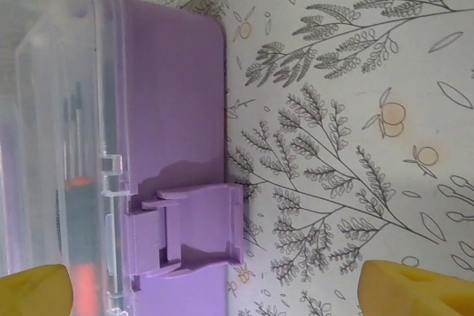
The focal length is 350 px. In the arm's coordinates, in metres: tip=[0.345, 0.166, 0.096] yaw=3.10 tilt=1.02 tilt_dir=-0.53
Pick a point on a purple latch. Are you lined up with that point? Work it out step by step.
Purple latch: pixel (191, 232)
Where the gripper would land, going straight down: (379, 229)
Gap right in the image ≈ -0.079 m
Gap up in the image ≈ -0.010 m
Image right, in the arm's axes = (cos(yaw), sin(yaw)) = (cos(3.10), sin(3.10)) = (-0.999, 0.042)
Image up, in the arm's axes = (-sin(yaw), cos(yaw)) = (-0.042, -0.999)
Move = gap right * image right + gap up * image up = -0.079 * (-0.999, 0.042) + (-0.010) * (-0.042, -0.999) = (0.079, 0.007) m
Goal = tip + move = (0.345, 0.166) + (0.079, 0.007) = (0.424, 0.173) m
Length of the move = sqrt(0.079^2 + 0.007^2) = 0.079 m
Lined up (within 0.02 m)? 0.079 >= 0.02, so no
